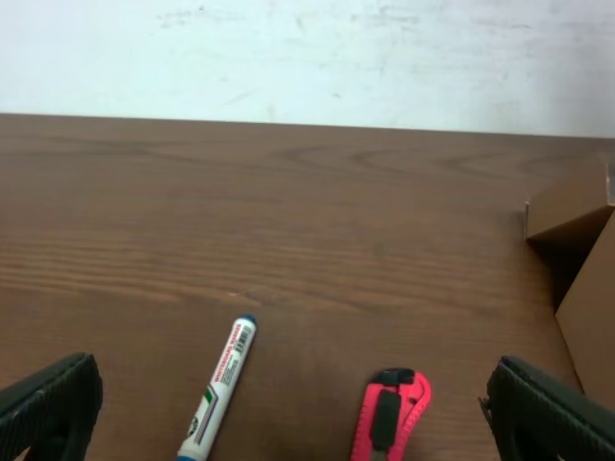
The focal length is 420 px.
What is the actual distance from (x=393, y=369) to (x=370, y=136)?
0.374 metres

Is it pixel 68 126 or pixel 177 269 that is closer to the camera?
pixel 177 269

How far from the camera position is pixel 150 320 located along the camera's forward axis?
0.973 feet

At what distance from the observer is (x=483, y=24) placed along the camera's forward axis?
0.505 meters

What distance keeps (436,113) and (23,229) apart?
0.507 metres

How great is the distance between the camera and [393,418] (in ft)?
0.766

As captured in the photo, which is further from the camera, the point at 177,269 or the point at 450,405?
the point at 177,269

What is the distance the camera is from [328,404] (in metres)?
0.252

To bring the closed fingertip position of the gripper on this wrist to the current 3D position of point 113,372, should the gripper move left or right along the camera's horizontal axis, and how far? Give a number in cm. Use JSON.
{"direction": "left", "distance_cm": 12.0}

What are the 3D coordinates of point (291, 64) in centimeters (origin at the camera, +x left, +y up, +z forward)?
(2.1, 21.5, 53.9)

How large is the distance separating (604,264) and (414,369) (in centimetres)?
13.3

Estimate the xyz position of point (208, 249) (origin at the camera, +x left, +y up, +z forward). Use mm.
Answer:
(88, -16, 364)

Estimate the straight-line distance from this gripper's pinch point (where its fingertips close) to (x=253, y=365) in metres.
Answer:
0.187

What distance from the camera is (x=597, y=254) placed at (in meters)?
0.271

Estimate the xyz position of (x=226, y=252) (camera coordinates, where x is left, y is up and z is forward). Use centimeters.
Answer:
(7.1, -2.0, 36.2)

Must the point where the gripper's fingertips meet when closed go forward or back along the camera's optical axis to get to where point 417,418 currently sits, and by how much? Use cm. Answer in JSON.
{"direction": "forward", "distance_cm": 14.5}

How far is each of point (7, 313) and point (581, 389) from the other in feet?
1.307

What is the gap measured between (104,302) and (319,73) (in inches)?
15.35

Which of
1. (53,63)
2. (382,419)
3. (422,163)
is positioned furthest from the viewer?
(53,63)

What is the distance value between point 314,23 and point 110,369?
1.456 ft

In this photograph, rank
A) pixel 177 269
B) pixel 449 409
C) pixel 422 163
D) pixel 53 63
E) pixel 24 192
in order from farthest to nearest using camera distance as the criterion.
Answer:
1. pixel 53 63
2. pixel 422 163
3. pixel 24 192
4. pixel 177 269
5. pixel 449 409

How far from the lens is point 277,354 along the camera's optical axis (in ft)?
0.917

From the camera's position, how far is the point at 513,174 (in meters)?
0.498

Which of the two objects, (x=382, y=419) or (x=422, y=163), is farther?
(x=422, y=163)

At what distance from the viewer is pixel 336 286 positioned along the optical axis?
33.4 centimetres

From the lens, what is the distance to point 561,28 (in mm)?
506

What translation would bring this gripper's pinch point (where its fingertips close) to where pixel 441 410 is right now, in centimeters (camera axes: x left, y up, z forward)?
(-8.5, -7.5, 15.7)
